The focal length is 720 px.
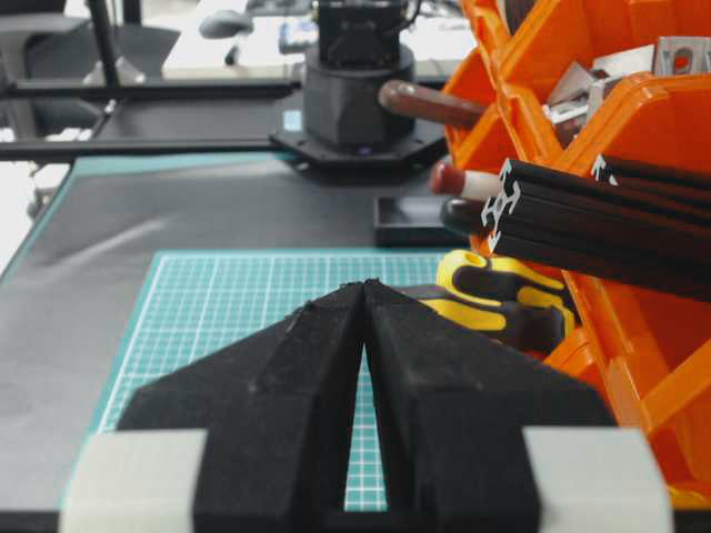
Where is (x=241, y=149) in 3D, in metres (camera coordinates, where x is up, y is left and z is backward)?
(0.132, 0.113, -0.746)

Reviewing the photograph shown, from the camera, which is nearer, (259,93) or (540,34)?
(540,34)

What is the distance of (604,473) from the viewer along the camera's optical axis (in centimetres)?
6.9

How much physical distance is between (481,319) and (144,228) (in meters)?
0.432

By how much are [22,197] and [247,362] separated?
67.9 cm

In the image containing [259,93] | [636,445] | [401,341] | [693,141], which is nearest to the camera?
[636,445]

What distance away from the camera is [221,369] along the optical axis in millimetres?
94

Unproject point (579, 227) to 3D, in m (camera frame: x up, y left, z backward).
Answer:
(0.013, -0.059, -0.186)

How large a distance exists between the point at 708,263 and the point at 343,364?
0.407ft

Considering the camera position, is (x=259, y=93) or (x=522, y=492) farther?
(x=259, y=93)

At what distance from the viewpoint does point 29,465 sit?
445mm

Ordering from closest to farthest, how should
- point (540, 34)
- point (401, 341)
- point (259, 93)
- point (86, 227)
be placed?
1. point (401, 341)
2. point (540, 34)
3. point (86, 227)
4. point (259, 93)

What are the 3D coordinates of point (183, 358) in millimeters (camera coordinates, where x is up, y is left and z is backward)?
(-58, 119, -515)

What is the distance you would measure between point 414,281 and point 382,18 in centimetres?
25.0

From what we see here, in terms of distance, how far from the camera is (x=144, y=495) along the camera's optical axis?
67 mm

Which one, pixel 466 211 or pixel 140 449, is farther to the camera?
pixel 466 211

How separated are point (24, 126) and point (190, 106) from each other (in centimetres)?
20.9

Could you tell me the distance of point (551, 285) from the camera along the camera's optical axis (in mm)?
311

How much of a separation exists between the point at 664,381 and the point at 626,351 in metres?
0.017

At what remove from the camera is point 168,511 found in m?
0.066

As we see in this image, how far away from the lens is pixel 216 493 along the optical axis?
0.235ft

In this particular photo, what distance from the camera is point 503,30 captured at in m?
0.352

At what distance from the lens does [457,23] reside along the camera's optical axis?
3.305 ft
